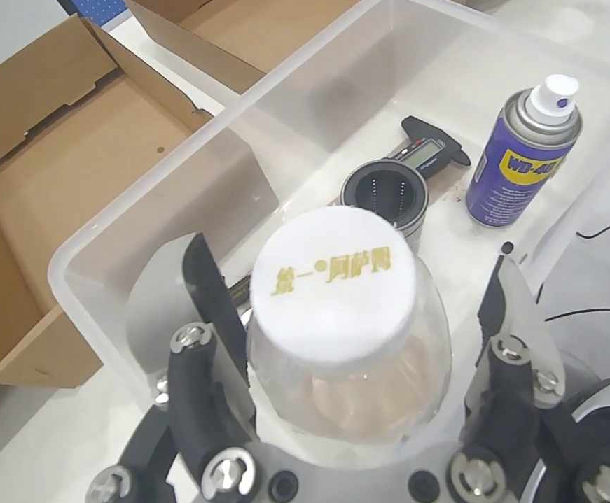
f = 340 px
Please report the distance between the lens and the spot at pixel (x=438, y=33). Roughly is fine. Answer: 23 cm
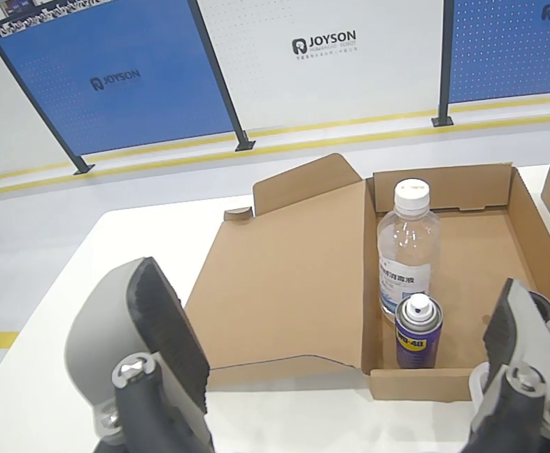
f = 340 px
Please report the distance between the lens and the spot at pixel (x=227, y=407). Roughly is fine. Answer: 37 cm
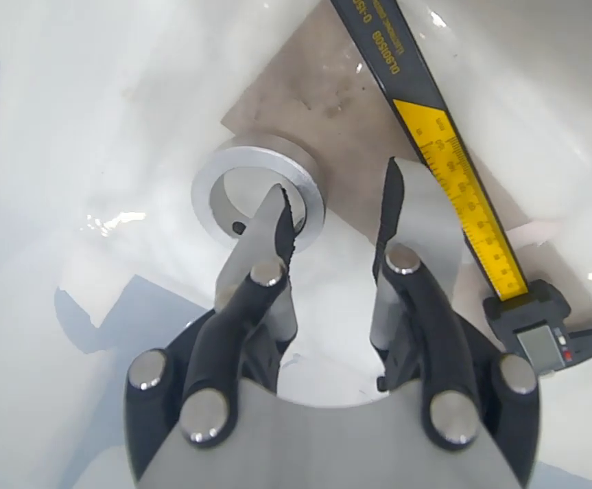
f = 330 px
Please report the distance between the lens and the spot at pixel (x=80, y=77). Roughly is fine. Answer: 11 cm
